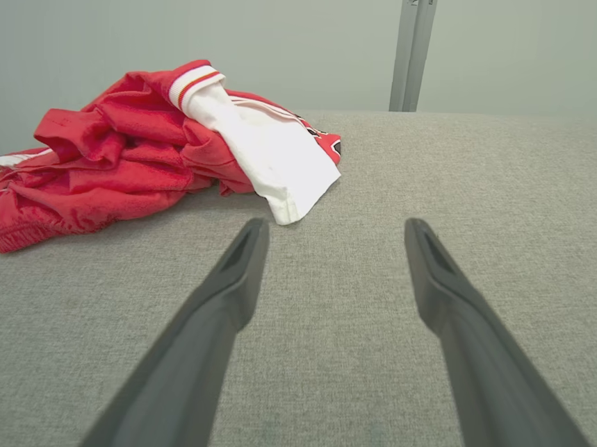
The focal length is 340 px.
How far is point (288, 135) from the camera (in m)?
0.310
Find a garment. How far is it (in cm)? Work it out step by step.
Position in the image: (169, 132)
Opposite edges: (136, 72), (150, 213)
Apparent span = √((150 - 136)² + (213 - 72)²) = 142 px
Actual span ≈ 10.6 cm
Distance = focal length · actual span / apparent span = 340 · 10.6 / 142 = 25.4 cm
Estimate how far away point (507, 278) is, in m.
0.220
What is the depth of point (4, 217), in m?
0.221
